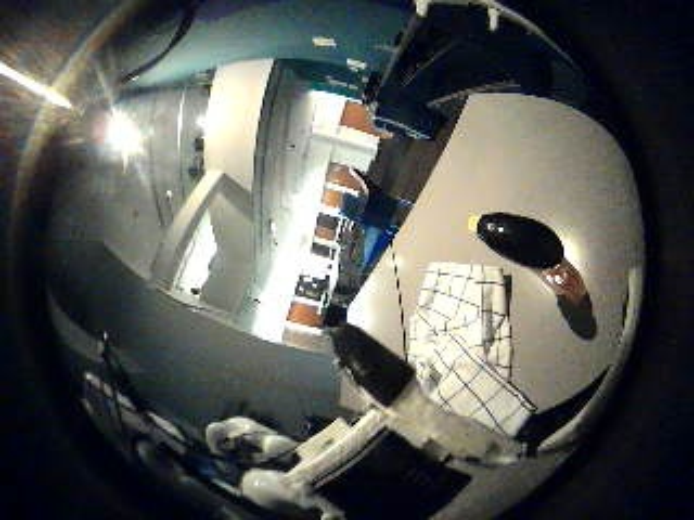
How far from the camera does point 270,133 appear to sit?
286.8 centimetres

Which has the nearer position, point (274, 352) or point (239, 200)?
point (274, 352)

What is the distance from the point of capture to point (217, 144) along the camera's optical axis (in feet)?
8.257

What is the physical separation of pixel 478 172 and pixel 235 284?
4.832 metres

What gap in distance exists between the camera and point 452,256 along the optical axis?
0.432 meters

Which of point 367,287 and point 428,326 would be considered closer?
point 428,326

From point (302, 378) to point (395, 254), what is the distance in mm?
2035

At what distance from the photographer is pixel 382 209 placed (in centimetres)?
192.9

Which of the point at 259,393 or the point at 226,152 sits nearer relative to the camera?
the point at 259,393

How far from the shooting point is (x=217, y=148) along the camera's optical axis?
8.446 feet

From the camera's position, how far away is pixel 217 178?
285.4cm

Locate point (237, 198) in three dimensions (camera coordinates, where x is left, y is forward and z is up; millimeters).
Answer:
(2393, 3173, 1311)

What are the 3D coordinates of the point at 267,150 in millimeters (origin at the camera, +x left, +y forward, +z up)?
(1724, 3102, 2396)

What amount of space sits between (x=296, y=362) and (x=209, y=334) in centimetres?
128.6

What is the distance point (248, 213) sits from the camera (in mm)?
3397

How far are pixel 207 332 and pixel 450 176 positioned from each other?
115.55 inches

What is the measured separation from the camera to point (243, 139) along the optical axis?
2.539 metres

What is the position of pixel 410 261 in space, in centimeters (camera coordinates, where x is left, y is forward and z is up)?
(-28.5, 67.7, -1.9)

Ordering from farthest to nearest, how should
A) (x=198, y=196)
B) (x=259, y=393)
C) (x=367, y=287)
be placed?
(x=198, y=196)
(x=259, y=393)
(x=367, y=287)

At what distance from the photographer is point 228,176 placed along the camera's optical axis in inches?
116.31

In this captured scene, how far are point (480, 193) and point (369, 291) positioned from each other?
0.889 meters

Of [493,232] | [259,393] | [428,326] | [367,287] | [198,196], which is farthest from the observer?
[198,196]

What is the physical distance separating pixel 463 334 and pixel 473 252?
8.07 inches
